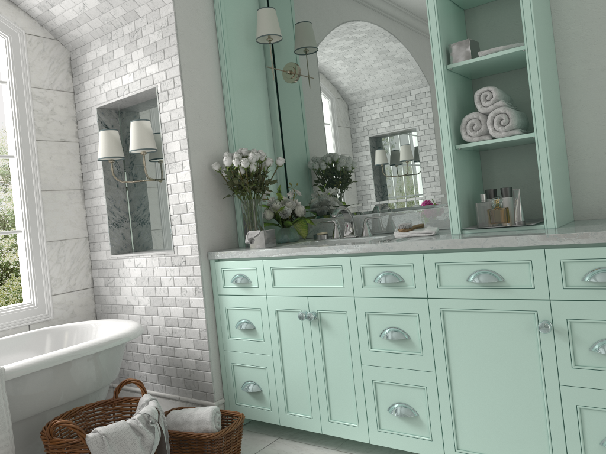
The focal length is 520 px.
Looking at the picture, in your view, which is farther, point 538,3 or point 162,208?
point 162,208

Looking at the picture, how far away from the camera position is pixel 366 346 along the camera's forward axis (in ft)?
8.81

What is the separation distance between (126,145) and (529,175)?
280 centimetres

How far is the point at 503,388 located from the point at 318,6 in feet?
8.68

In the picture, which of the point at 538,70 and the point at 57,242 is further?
the point at 57,242

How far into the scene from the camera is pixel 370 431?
2.70 meters

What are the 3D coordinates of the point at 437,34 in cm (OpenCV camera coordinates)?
(69, -87, 267)

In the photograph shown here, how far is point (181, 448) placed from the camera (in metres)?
2.80

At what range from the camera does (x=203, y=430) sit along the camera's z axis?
271 cm

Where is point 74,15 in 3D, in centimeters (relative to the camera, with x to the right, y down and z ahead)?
(-160, -133, 367)

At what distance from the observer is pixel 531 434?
224 cm

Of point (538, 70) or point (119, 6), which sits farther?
point (119, 6)

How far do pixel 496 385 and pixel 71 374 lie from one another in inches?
82.8

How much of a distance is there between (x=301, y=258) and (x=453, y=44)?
54.8 inches

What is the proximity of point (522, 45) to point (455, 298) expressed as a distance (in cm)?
123

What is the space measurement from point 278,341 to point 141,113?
196cm

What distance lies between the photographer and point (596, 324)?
2.07 meters

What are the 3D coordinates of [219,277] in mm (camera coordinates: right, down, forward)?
(-526, 456, 3294)

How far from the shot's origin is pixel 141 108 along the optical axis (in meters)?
3.83

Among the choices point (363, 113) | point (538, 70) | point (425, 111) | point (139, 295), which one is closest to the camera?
point (538, 70)

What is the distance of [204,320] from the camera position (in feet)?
10.8

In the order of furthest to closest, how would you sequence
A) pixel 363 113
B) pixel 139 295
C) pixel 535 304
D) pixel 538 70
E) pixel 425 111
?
pixel 139 295 → pixel 363 113 → pixel 425 111 → pixel 538 70 → pixel 535 304

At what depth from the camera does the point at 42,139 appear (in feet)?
12.4
